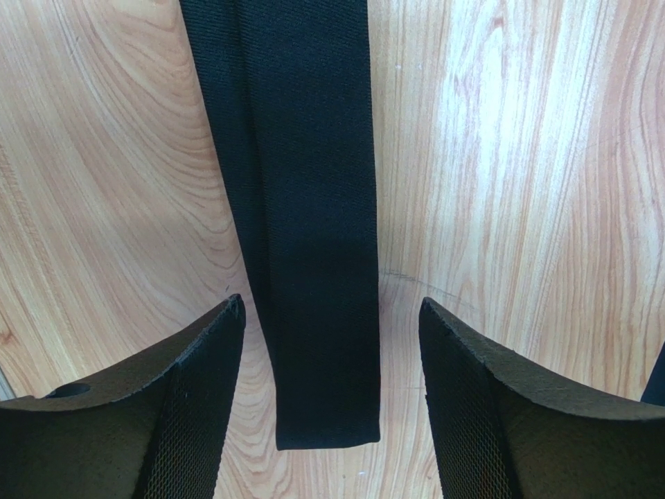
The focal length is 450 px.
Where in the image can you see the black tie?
(311, 208)

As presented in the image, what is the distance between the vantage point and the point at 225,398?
4.74 inches

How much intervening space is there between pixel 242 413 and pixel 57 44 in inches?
5.90

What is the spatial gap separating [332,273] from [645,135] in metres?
0.105

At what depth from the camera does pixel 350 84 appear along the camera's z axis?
12.3cm

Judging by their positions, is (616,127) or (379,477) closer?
(616,127)

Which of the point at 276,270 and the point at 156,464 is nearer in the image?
the point at 156,464

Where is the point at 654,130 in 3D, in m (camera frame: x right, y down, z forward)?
(0.098, -0.036, 0.135)

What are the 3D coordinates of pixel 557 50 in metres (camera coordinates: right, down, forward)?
(0.063, -0.056, 0.125)

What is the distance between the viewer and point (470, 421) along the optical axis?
9.3 centimetres

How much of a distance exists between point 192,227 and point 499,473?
0.379 feet

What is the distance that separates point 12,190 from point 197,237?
60mm

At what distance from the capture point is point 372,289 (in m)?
0.150

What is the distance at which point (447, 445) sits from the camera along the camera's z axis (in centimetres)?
11.1

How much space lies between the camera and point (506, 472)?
0.074 m

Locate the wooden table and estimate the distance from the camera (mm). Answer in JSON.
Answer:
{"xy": [530, 156], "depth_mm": 139}

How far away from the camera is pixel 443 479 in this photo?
11.4 centimetres

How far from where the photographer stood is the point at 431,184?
0.143 metres

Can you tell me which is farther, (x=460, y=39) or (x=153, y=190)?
(x=153, y=190)
